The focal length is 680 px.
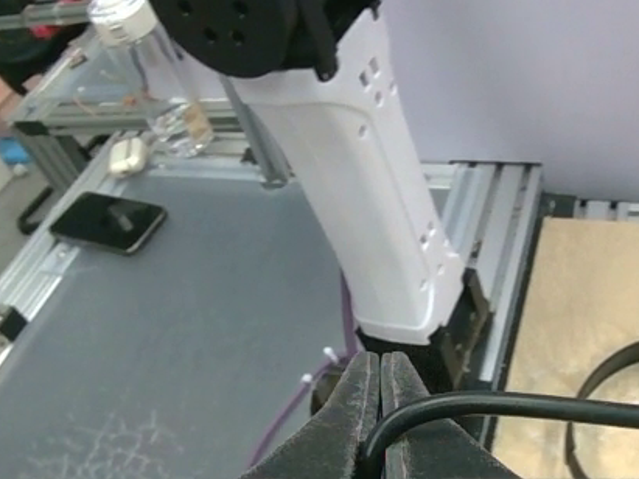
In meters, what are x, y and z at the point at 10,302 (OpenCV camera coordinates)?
(-0.348, 0.073, 0.796)

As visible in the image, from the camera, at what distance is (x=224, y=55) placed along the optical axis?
289 mm

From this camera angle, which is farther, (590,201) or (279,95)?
(590,201)

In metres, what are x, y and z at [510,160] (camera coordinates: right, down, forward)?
(0.204, -0.083, 0.711)

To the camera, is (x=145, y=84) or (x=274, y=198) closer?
(x=274, y=198)

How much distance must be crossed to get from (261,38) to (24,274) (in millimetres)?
652

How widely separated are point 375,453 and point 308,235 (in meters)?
0.64

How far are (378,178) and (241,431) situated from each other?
323mm

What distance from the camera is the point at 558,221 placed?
25.45 inches

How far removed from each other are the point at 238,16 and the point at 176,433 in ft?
1.40

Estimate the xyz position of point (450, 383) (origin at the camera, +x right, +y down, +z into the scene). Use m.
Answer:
(0.089, 0.097, 0.446)

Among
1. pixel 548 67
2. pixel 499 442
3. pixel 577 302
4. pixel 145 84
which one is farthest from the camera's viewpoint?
pixel 145 84

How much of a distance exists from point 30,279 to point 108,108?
0.42 metres

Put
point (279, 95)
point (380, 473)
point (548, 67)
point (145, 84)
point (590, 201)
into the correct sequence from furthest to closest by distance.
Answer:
point (145, 84)
point (590, 201)
point (548, 67)
point (279, 95)
point (380, 473)

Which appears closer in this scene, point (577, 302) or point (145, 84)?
point (577, 302)

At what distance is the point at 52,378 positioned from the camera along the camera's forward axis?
2.277 feet

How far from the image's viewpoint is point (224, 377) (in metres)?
0.63

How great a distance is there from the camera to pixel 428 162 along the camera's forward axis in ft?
2.49

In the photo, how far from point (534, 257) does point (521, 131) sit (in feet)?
0.44

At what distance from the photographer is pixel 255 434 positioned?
574 millimetres

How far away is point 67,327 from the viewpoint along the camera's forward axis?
740mm

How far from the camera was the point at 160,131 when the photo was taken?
888 mm

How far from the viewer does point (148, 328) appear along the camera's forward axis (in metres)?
0.70
